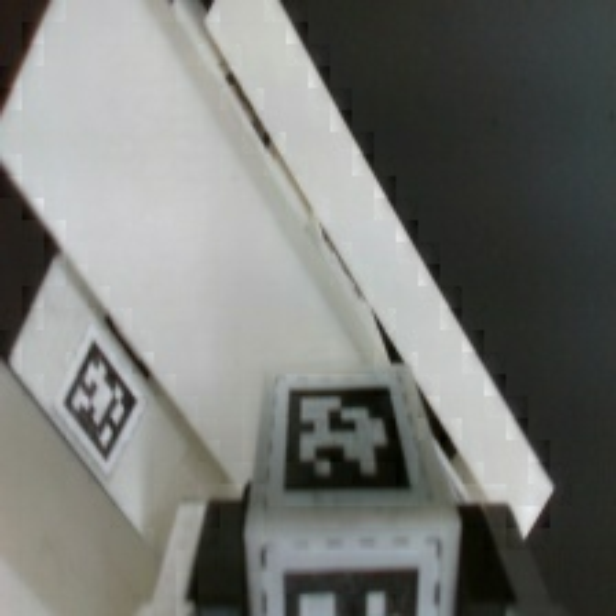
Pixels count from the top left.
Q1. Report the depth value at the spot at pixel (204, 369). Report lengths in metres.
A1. 0.090

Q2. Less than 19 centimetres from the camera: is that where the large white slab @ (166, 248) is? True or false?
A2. True.

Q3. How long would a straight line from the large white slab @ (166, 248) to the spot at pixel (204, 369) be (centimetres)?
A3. 1.6

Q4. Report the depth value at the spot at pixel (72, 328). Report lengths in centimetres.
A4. 15.9

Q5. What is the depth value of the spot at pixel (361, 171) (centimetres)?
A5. 15.5

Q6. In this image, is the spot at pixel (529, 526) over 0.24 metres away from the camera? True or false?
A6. False.

